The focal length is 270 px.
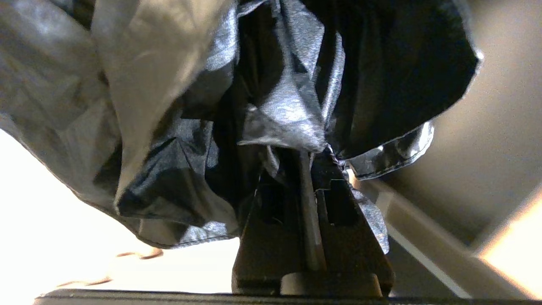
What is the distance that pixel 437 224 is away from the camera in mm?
445

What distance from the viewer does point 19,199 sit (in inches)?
12.34

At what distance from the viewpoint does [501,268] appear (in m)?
0.391

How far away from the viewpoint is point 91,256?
38.2cm

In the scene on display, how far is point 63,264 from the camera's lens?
36.6 cm

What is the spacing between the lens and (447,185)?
0.410 metres

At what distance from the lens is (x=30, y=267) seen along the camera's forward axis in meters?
0.347

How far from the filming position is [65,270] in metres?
0.370
